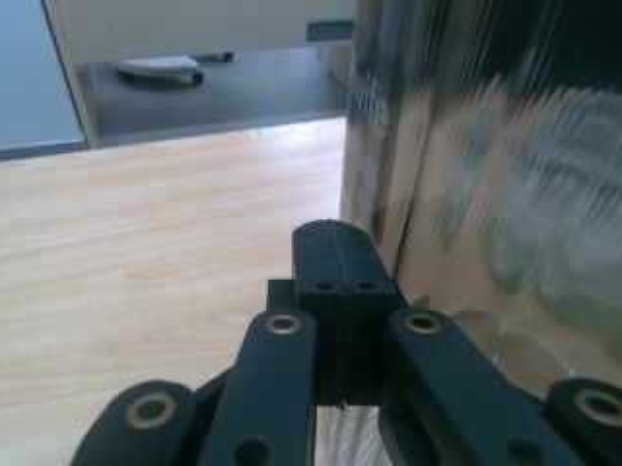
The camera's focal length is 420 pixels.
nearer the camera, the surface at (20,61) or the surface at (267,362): the surface at (267,362)
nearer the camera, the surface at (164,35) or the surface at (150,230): the surface at (150,230)
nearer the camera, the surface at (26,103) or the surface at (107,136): the surface at (26,103)
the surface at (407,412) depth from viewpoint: 0.07 m
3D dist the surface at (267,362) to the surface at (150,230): 0.29 m
